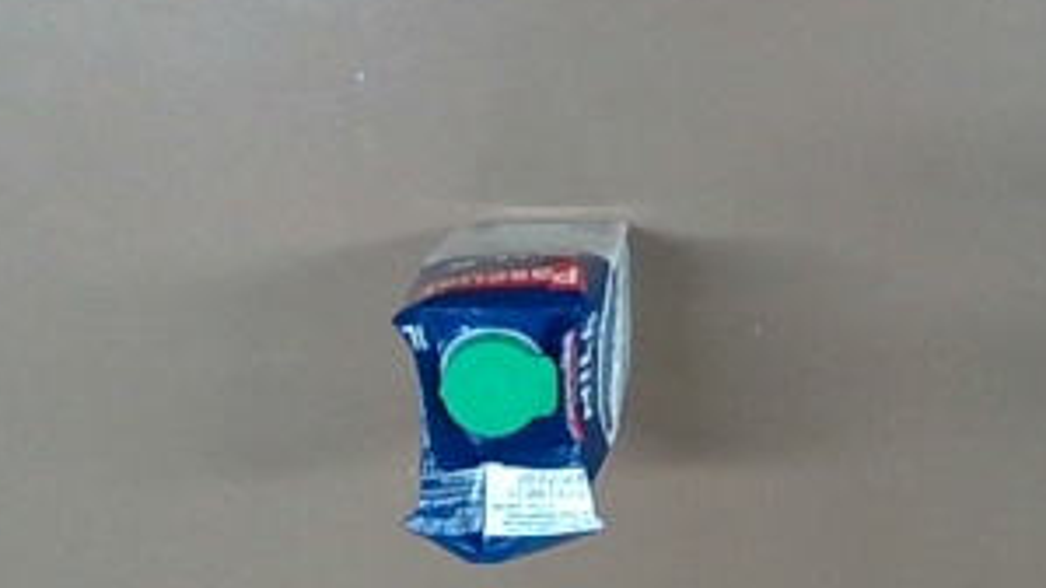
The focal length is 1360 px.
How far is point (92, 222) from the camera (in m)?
0.61
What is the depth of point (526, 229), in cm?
58.8
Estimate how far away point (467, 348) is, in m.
0.42
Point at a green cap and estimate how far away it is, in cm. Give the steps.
Pixel: (495, 383)
Edge pixels: (439, 383), (557, 383)
Size in pixels = 557 - 439 = 118 px
Actual size ≈ 3.6 cm
Distance from the camera = focal length · actual size / size in pixels = 1360 · 3.6 / 118 = 41.5 cm
